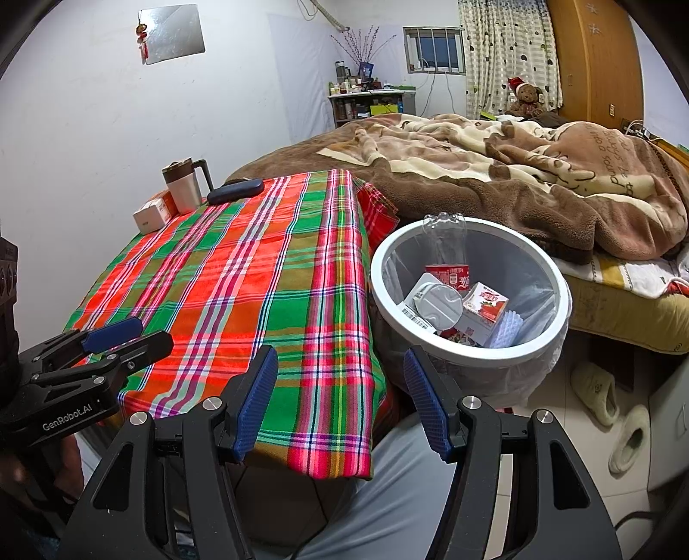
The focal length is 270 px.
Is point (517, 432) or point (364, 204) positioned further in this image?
point (364, 204)

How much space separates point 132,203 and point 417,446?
4.497ft

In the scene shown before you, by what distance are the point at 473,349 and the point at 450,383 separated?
132mm

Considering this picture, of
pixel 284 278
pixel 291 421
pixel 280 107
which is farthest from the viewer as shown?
pixel 280 107

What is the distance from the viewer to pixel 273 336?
251 mm

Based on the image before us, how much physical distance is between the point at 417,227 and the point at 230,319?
269 mm

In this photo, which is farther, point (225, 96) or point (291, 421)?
point (225, 96)

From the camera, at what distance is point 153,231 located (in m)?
0.54

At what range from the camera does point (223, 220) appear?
1.574ft

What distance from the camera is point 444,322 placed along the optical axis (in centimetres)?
24.7

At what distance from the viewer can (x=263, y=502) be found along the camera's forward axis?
1.679 ft

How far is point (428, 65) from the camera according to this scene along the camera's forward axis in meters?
1.77

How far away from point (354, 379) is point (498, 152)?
1011mm

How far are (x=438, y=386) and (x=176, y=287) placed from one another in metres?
0.38

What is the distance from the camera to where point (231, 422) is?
0.07m

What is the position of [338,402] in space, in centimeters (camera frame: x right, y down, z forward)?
(0.1, 9.1, 19.1)

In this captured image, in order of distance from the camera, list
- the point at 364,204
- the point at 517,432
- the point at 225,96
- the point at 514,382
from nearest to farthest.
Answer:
the point at 517,432 → the point at 514,382 → the point at 364,204 → the point at 225,96

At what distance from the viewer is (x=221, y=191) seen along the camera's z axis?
56.8 centimetres

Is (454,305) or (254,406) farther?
(454,305)

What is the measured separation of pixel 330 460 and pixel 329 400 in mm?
50

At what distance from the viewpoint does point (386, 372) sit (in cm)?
28.1

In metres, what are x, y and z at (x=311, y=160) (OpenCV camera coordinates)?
(-0.077, -0.380, 0.744)

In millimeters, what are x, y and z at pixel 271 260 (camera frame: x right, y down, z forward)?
(-90, -34, 351)
